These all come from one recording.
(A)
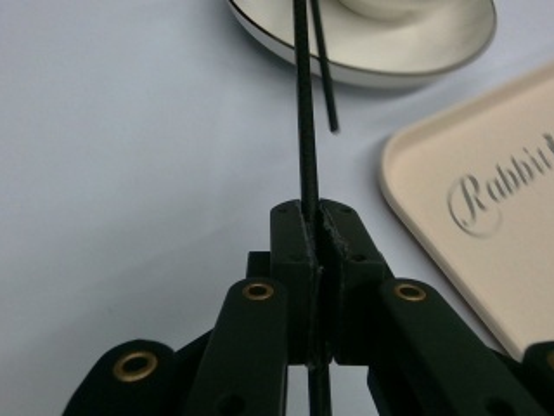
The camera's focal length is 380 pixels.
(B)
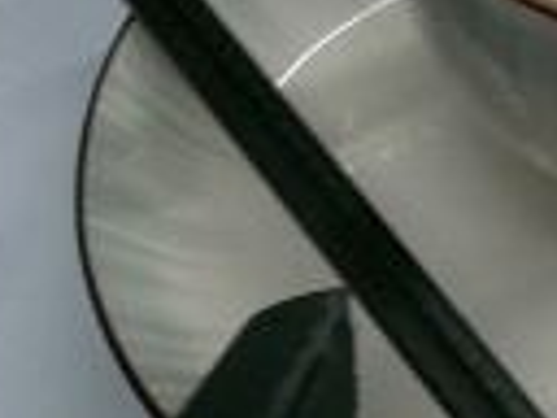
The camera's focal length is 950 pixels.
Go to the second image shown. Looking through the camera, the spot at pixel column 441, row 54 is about 0.147 metres away.
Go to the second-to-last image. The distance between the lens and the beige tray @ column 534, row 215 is 0.202 metres.
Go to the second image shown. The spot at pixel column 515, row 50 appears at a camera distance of 0.124 metres.
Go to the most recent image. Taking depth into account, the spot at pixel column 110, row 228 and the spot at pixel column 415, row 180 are 0.058 metres apart.
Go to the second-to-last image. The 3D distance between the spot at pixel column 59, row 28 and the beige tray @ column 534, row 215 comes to 0.292 metres.
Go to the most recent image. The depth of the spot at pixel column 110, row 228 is 0.164 metres.
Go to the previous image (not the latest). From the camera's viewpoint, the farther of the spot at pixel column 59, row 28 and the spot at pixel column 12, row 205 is the spot at pixel column 59, row 28.
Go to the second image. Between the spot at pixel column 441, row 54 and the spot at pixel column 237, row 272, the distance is 0.056 metres.
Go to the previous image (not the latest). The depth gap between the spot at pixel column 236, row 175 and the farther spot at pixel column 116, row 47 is 0.032 metres.
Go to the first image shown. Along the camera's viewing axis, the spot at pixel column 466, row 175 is 0.208 metres out.
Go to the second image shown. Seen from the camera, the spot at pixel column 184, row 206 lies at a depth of 0.180 metres.
